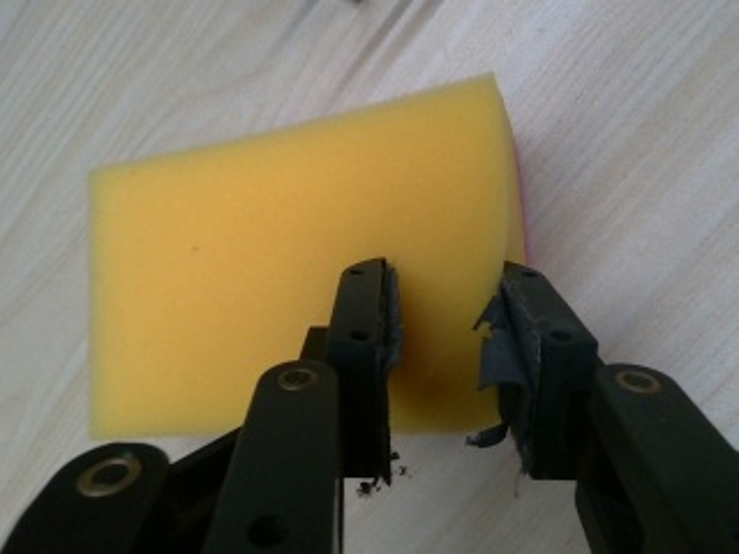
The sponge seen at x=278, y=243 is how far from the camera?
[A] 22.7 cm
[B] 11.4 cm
[B]
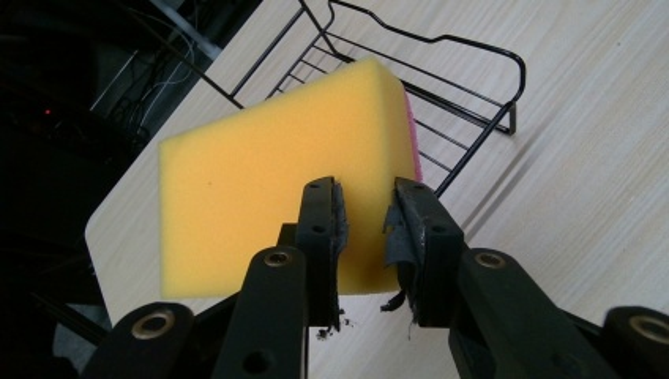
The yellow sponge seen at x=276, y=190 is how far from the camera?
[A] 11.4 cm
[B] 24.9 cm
[A]
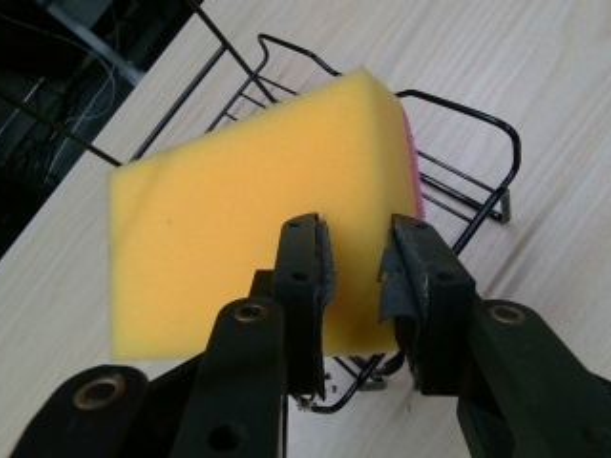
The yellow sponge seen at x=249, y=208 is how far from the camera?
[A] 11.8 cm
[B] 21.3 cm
[A]
